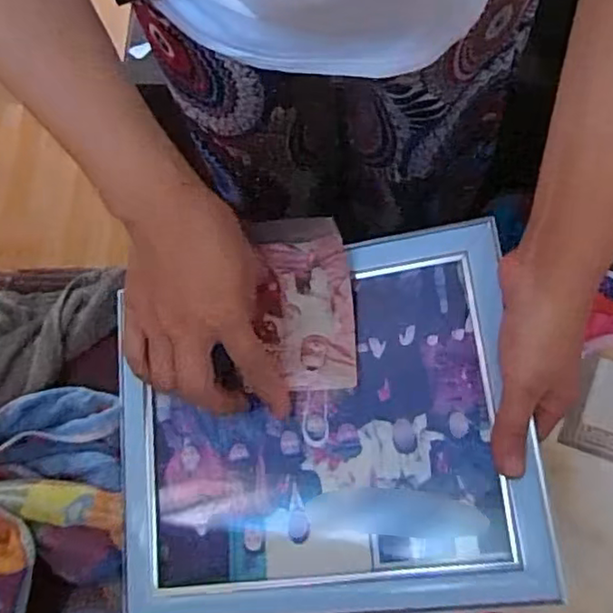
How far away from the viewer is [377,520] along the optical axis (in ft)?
1.39

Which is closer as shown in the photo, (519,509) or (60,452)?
(519,509)

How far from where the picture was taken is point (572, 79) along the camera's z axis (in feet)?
1.11

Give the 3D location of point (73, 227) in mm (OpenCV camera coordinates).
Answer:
(-463, -161, 1281)

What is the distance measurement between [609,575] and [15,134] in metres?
1.36

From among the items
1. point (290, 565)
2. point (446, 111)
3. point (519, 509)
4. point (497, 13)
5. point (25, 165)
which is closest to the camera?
point (519, 509)

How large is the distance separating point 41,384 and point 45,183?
0.95m

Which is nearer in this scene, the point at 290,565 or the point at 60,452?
the point at 290,565

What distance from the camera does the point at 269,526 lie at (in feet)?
1.46

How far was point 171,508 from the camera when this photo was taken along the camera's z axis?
1.534ft

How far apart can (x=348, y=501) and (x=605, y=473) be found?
184 mm

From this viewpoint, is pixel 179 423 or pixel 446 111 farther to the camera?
pixel 446 111

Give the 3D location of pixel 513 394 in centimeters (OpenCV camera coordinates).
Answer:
(12.5, 5.3, 37.2)

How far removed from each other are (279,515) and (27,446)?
0.659ft

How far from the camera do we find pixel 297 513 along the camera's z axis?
440 millimetres

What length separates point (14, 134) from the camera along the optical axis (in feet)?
4.45

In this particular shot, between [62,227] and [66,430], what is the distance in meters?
0.90

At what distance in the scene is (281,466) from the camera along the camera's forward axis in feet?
1.48

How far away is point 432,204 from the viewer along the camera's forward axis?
71.9 centimetres

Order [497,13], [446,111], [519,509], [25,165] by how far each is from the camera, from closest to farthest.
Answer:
1. [519,509]
2. [497,13]
3. [446,111]
4. [25,165]

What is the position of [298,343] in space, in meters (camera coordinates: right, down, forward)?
(-0.005, 0.026, 0.456)

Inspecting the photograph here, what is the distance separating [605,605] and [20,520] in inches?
15.49

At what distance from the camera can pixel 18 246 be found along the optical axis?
1357 millimetres
